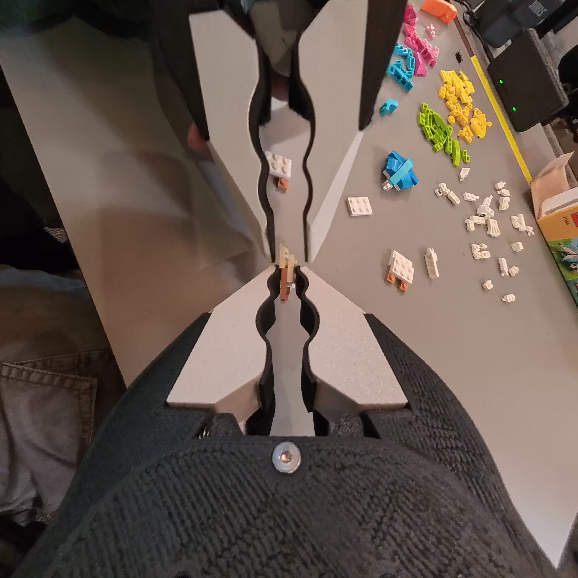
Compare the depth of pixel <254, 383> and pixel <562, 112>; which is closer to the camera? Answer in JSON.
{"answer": "pixel <254, 383>"}
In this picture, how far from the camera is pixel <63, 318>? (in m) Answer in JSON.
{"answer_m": 0.198}
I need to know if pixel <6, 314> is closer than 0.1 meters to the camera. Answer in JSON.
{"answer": false}
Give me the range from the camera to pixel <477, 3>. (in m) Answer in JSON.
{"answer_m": 0.441}
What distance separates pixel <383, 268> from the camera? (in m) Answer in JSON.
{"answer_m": 0.217}
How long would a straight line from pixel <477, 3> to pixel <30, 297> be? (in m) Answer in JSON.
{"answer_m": 0.805}
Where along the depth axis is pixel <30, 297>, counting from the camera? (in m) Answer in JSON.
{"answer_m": 0.203}
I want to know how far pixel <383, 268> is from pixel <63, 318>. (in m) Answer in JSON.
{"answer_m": 0.272}
